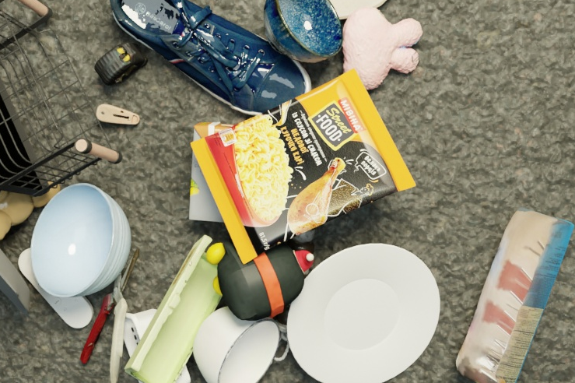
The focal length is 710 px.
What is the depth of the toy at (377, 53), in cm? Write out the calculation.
Edges: (372, 7), (372, 89)
True size ≈ 10.5 cm
Apparent size = 89 - 7 = 82 px
Depth = focal length * true size / apparent size = 710 * 10.5 / 82 = 90.9 cm
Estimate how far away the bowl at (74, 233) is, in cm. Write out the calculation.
Edges: (80, 183), (80, 296)
True size ≈ 15.1 cm
Apparent size = 296 - 183 = 113 px
Depth = focal length * true size / apparent size = 710 * 15.1 / 113 = 94.9 cm
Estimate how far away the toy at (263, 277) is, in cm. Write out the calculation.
Edges: (217, 265), (312, 265)
True size ≈ 11.6 cm
Apparent size = 312 - 217 = 95 px
Depth = focal length * true size / apparent size = 710 * 11.6 / 95 = 86.7 cm
